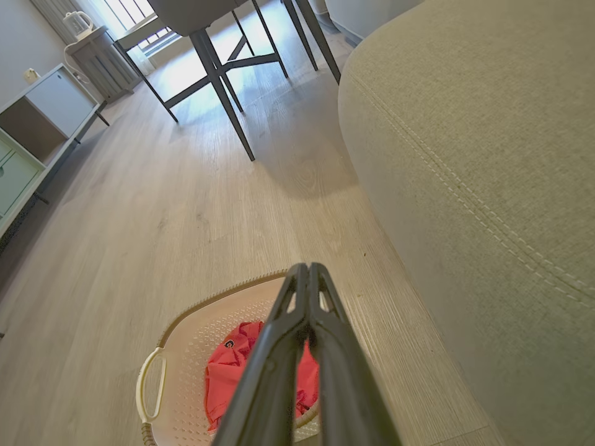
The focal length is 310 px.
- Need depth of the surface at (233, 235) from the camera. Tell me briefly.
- The distance between the lens and the surface at (233, 235) is 0.84 m.
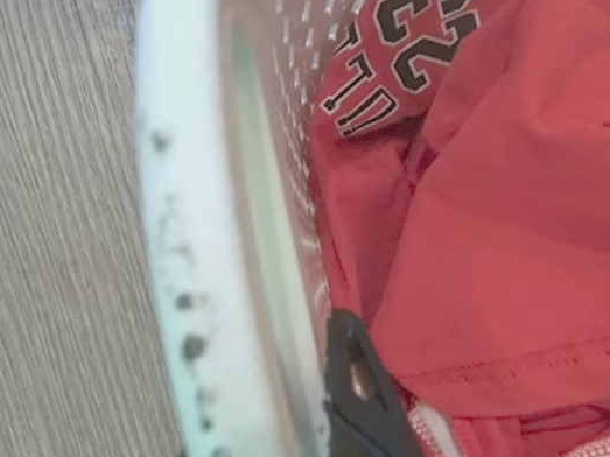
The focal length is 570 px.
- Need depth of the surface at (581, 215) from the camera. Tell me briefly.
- The distance between the lens and the surface at (581, 215) is 0.14 m.
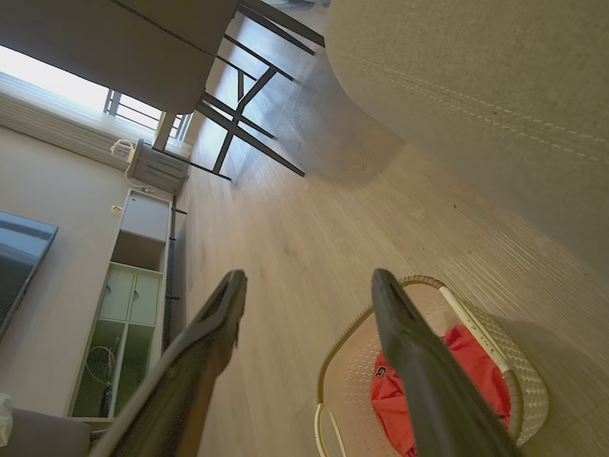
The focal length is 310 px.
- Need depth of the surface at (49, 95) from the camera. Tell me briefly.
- The distance between the lens and the surface at (49, 95) is 2.71 m.
